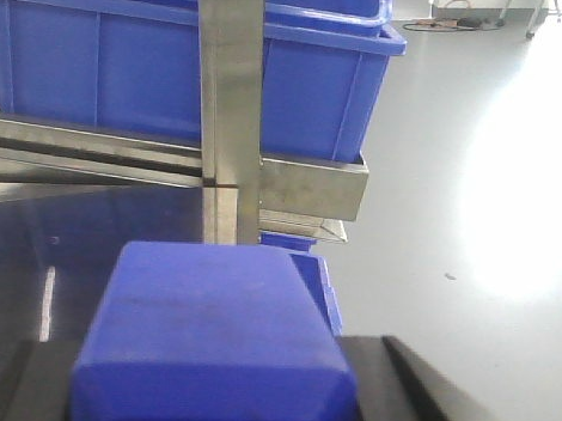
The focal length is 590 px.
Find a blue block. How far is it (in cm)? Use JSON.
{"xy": [212, 374], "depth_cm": 7.9}
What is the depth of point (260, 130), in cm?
62.7
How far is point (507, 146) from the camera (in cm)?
254.6
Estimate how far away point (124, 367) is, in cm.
8.0
